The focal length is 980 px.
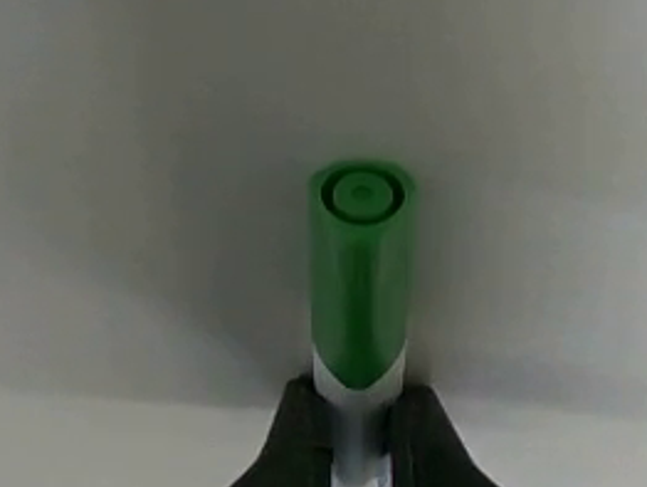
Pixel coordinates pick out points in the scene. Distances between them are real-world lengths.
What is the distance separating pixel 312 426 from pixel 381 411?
15 millimetres

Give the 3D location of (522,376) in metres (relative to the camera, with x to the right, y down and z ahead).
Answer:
(0.029, 0.019, 0.140)

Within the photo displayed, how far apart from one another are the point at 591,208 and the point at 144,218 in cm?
5.4

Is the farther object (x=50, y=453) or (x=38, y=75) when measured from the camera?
(x=50, y=453)

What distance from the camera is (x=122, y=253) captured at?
128 mm

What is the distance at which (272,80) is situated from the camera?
103 millimetres

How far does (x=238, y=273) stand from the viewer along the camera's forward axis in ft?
0.42

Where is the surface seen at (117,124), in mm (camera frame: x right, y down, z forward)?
(-23, -13, 110)

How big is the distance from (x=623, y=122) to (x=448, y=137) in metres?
0.02

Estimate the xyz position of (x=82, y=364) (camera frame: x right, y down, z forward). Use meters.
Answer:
(-0.036, 0.018, 0.150)

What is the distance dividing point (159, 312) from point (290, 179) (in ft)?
0.11

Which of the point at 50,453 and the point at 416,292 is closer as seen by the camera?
the point at 416,292

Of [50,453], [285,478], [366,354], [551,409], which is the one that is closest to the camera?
[285,478]

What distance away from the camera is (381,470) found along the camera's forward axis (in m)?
0.14

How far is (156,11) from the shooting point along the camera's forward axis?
0.10 meters

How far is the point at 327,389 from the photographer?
132mm

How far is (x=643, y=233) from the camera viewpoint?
11.4 centimetres

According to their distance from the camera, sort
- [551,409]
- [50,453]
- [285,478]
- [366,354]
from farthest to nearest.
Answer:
[50,453]
[551,409]
[366,354]
[285,478]

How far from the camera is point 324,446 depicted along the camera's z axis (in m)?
0.12

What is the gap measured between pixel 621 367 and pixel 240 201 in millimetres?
59

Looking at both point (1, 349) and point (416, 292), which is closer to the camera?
point (416, 292)

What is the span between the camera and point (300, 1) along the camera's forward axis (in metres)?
0.10
